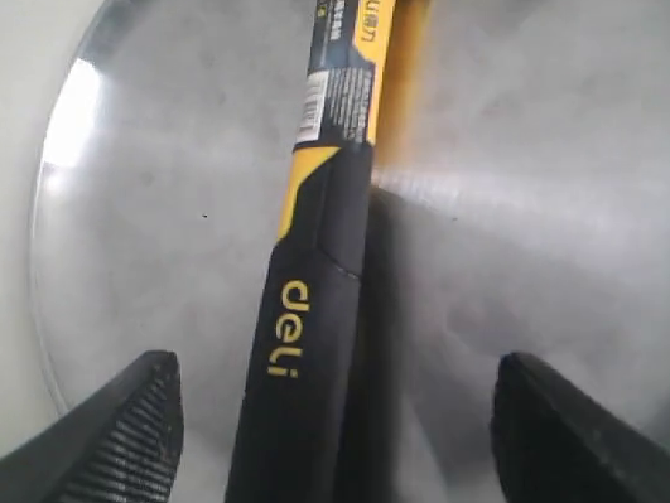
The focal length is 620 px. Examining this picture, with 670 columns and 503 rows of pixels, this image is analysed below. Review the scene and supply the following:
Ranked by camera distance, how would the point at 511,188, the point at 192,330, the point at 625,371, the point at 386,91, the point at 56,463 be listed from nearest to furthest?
the point at 56,463, the point at 625,371, the point at 511,188, the point at 386,91, the point at 192,330

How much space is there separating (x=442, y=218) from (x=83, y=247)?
0.147 metres

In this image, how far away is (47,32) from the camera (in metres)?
0.293

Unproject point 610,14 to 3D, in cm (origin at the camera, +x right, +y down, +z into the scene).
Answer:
(7.5, -6.5, 16.9)

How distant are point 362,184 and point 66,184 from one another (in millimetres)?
142

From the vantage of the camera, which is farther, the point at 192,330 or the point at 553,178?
the point at 192,330

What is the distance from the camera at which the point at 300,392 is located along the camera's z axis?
164 mm

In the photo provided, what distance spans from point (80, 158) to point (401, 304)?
152mm

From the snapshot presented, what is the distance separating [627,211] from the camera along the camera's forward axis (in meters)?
0.162

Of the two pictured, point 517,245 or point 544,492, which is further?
point 517,245

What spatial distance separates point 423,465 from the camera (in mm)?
178

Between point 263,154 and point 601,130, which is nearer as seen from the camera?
point 601,130

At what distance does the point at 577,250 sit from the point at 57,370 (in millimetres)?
193

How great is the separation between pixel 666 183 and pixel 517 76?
5.1 cm

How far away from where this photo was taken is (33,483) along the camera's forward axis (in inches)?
2.93

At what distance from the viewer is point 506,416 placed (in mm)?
112

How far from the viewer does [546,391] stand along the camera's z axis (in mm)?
100

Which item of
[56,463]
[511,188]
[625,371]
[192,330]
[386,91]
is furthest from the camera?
[192,330]

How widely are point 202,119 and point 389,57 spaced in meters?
0.077

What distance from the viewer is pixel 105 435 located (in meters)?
0.086

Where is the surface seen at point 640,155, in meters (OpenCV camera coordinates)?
(0.079, -0.025, 0.162)

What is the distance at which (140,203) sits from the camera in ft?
0.792

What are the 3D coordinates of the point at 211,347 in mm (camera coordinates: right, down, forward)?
(-43, 33, 217)
